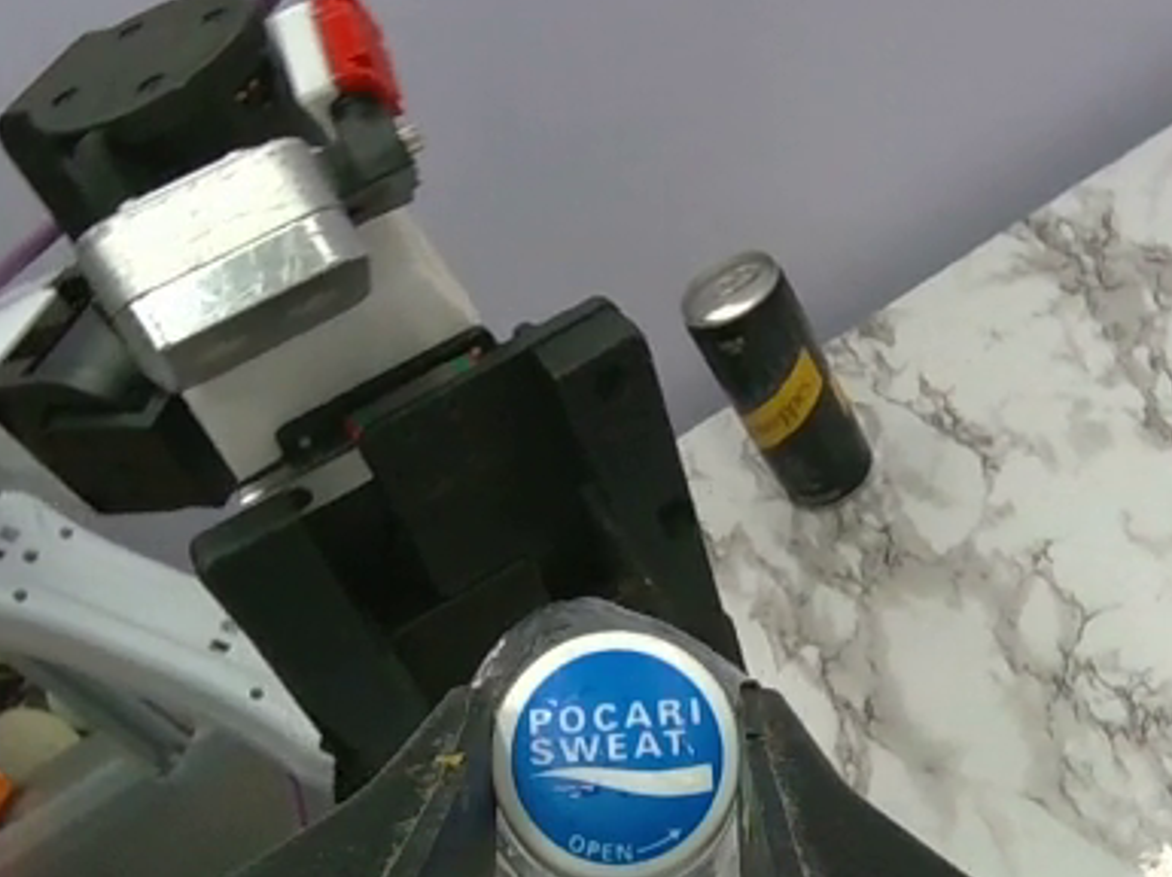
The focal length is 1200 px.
Question: If a photographer sorted just the blue cap at (613, 729) and the black can at (747, 324) into near and far layers, would the blue cap at (613, 729) go in the foreground or the background?
Answer: the foreground

Question: If the image is revealed gradually from the bottom up, which of the black can at (747, 324) or the blue cap at (613, 729) appears last?
Answer: the black can

Question: Advising a photographer using on-camera flash on two matching objects: which risks being underexposed, the blue cap at (613, 729) or the black can at (747, 324)?
Answer: the black can

